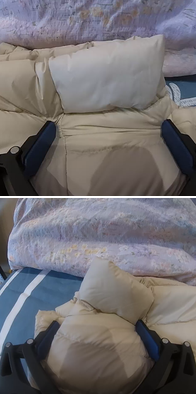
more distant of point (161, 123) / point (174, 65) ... point (174, 65)
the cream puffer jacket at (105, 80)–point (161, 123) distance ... 6.3 centimeters
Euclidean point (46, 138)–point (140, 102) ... 8.0 centimeters
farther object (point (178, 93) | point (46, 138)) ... point (178, 93)
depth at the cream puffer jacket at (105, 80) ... 9.0 centimeters
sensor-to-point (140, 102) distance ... 9.9 centimeters
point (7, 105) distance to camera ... 10.5 centimeters
